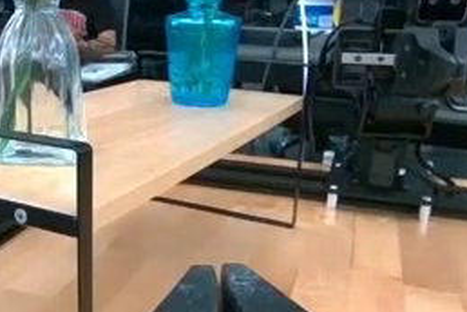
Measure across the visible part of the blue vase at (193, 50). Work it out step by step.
True size: about 6.3 cm
Edges: (167, 50), (236, 50)
Size in pixels = 236 - 167 = 69 px
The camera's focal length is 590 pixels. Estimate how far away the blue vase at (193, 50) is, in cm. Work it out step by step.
Depth = focal length * true size / size in pixels = 590 * 6.3 / 69 = 53.9 cm
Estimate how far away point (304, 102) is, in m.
0.610
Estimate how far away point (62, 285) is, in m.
0.529
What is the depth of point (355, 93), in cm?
56.8
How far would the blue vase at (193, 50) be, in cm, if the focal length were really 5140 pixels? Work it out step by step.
Depth = focal length * true size / size in pixels = 5140 * 6.3 / 69 = 469.3 cm
